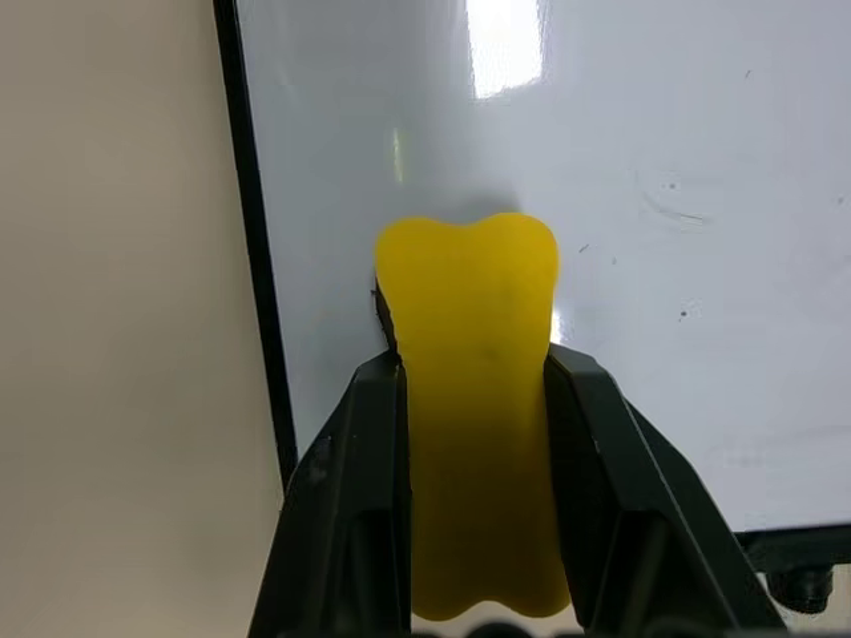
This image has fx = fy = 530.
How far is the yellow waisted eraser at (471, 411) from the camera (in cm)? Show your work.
Physical size ≈ 5.9 cm
Edges: (466, 226), (477, 601)
Size in the image = √((477 − 466)² + (601 − 226)²) = 375 px
Depth = focal length × physical size ÷ size in the image = 530 × 5.9 ÷ 375 = 8.3 cm
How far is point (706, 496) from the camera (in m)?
0.063
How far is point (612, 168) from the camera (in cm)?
9.8
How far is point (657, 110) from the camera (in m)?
0.096
